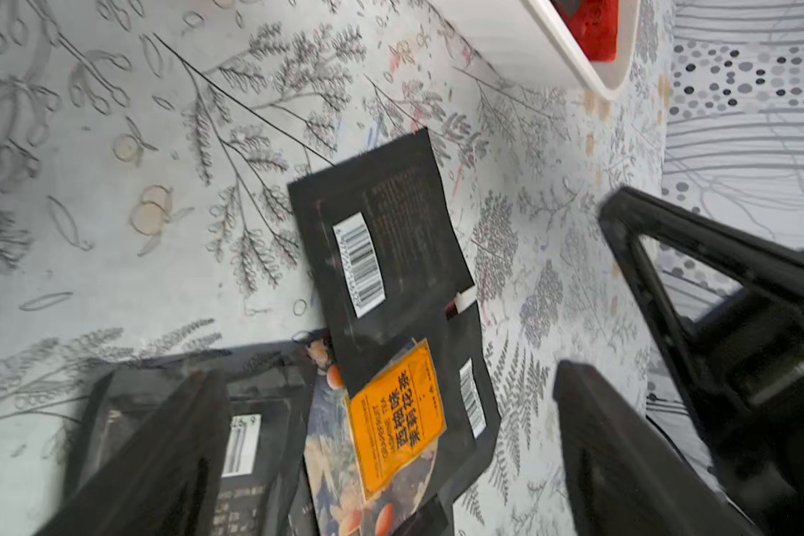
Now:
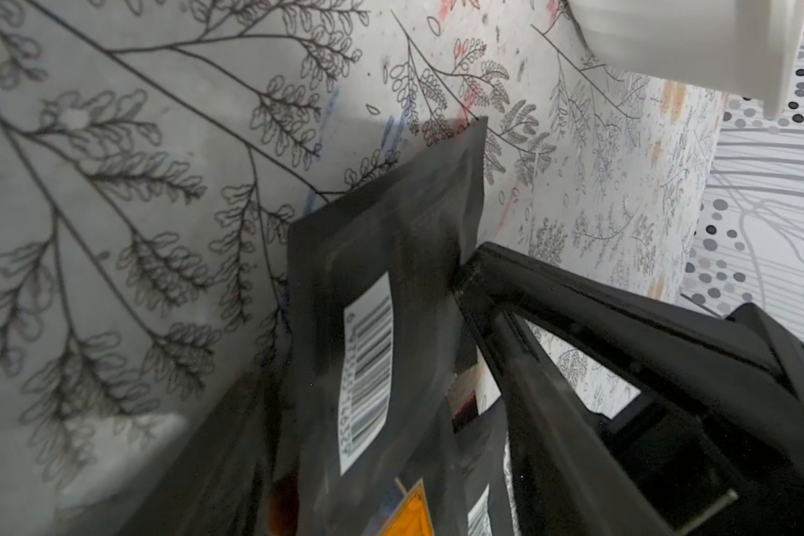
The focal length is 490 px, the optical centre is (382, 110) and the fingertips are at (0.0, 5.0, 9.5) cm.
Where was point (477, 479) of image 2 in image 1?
[461, 352]
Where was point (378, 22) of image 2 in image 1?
[357, 80]
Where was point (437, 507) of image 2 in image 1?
[436, 357]
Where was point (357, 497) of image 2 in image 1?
[378, 338]
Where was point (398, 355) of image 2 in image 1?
[381, 259]
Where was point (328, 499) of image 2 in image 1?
[354, 329]
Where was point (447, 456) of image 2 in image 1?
[443, 331]
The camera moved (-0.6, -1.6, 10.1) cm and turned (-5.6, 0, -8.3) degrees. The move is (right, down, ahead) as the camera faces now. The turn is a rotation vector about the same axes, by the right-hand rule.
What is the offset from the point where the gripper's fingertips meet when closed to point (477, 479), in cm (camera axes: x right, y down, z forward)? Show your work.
Match in image 1: (461, 352)
Lens distortion: small
With the camera's turn undone = (461, 352) rotated by (5.6, 0, 8.3) degrees = (427, 303)
Disparity in y = 303 − 479 = -176 px
Pixels from centre = 303 − 110 = 193 px
Depth = (focal length × move down − pixels from centre × move ahead) ÷ disparity = (490 × (-1.6) − 193 × 10.1) ÷ (-176) = (-784 − 1949.3) ÷ (-176) = -2733.3 ÷ (-176) = 15.5 cm
Right of the camera ≈ 3.0 cm
Down from the camera ≈ 11.0 cm
Offset = (right, down, depth) − fingertips = (3.0, 11.0, 15.5) − (0.0, 5.0, 9.5) = (3.0, 6.0, 6.0) cm
Between the fingers? no
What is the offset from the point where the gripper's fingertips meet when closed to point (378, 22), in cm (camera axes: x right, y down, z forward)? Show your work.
Match in image 1: (357, 80)
Lens distortion: small, but non-square pixels can throw off triangulation
Estimated depth ≈ 10.7 cm
Right of the camera = (x − centre x) × depth ÷ focal length = (378 − 382) × 10.7 ÷ 490 = -0.1 cm
Down from the camera = (y − centre y) × depth ÷ focal length = (22 − 110) × 10.7 ÷ 490 = -1.9 cm
Offset = (right, down, depth) − fingertips = (-0.1, -1.9, 10.7) − (0.0, 5.0, 9.5) = (-0.1, -6.9, 1.2) cm
Between the fingers? no
